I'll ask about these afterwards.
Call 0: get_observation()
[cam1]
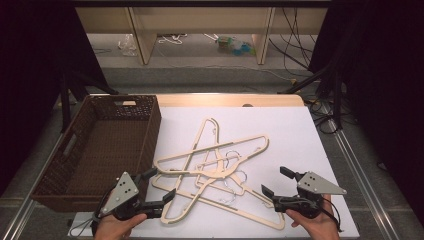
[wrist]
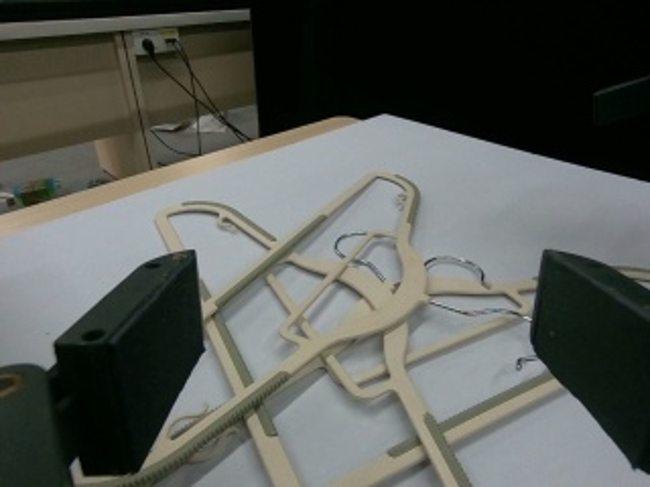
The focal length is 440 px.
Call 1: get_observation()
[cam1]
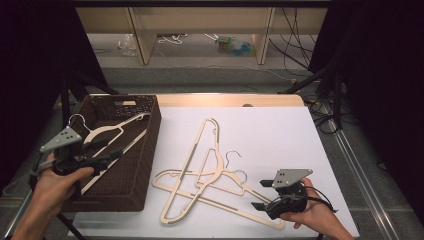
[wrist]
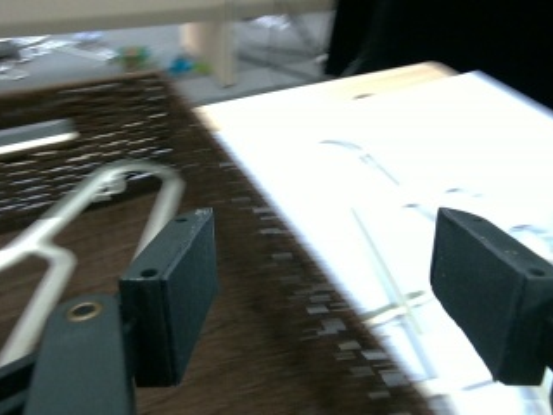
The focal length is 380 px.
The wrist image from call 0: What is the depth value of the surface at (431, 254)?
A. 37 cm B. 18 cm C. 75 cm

A.

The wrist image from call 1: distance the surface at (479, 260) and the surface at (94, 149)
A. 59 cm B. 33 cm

B.

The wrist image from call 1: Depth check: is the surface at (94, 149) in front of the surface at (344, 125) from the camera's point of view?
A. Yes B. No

A.

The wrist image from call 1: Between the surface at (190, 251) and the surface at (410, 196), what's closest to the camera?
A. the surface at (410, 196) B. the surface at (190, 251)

B.

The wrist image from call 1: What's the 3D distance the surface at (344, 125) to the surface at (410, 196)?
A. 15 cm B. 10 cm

A.

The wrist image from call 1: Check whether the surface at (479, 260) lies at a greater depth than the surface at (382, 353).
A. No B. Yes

A.

